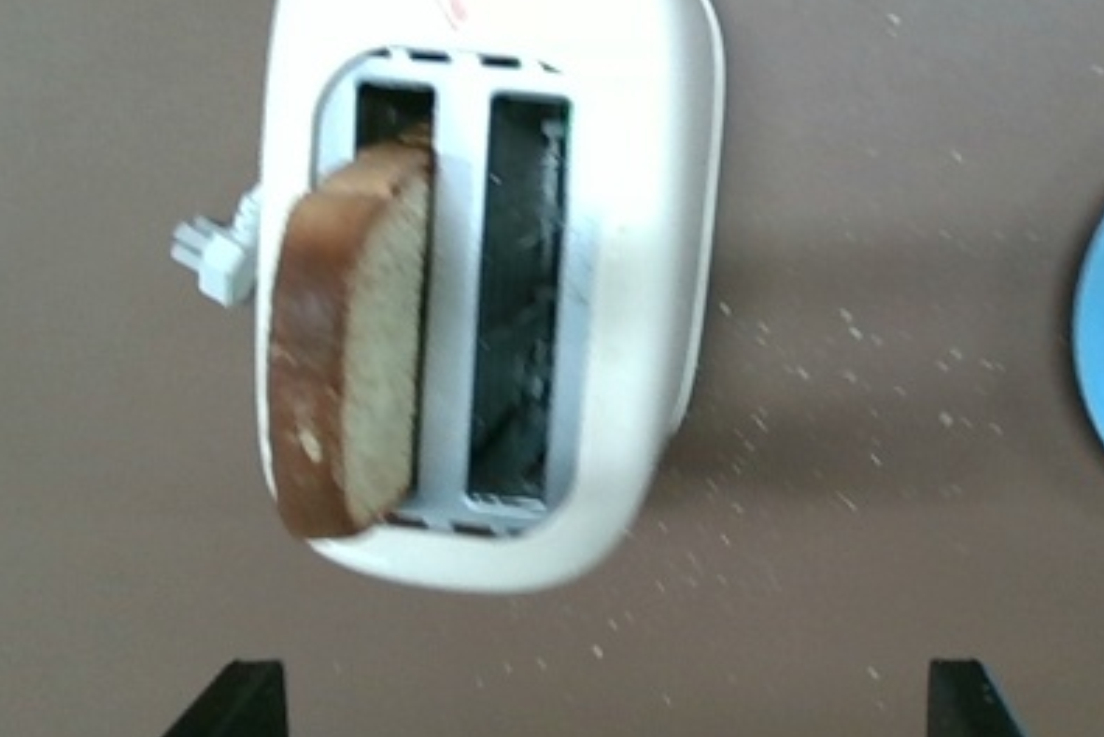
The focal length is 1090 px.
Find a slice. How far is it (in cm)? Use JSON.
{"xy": [348, 295], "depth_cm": 27.0}
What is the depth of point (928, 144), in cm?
46.8
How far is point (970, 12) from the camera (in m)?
0.46
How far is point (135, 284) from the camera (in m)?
0.51
